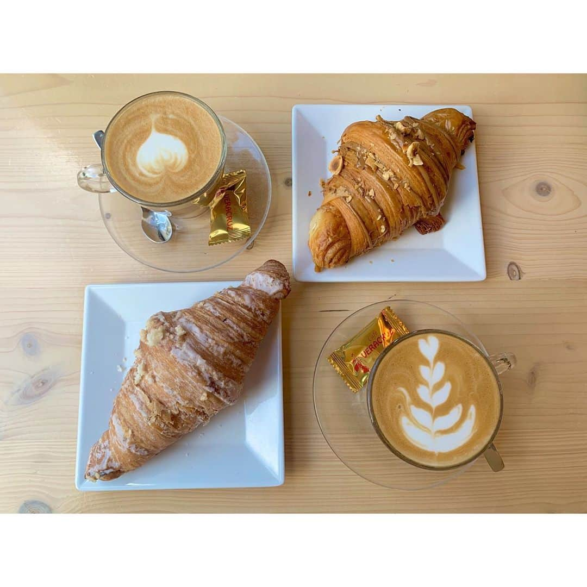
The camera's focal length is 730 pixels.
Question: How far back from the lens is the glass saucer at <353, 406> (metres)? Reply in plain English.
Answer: I'd say 0.524 meters.

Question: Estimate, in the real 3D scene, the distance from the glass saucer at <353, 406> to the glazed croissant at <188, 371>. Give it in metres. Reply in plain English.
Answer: 0.125 meters or so.

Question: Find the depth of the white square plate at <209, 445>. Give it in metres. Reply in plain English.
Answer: It's roughly 0.516 meters from the lens.

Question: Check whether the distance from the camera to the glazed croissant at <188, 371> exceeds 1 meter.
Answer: No.

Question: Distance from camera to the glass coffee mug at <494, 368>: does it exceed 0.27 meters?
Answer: Yes.

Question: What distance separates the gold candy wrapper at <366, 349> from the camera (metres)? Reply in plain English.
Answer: I'd say 0.528 meters.

